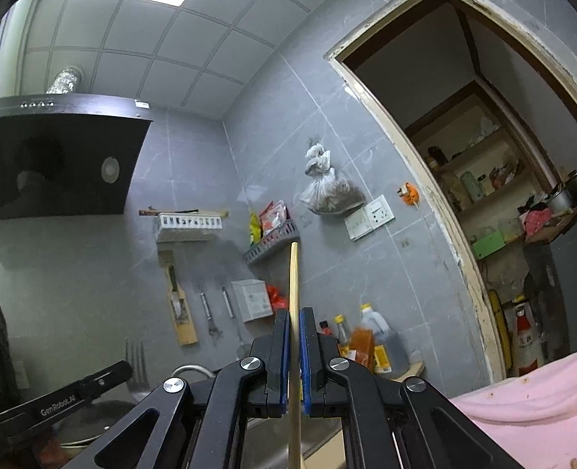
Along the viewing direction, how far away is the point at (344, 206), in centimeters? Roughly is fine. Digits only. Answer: 81
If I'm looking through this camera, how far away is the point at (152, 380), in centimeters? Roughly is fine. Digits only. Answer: 59
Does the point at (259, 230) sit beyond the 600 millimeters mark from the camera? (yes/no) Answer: yes
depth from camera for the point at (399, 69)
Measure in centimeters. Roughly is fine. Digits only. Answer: 147
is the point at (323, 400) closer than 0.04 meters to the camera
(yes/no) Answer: no
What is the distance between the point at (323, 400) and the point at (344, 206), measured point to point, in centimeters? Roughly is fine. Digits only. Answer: 78
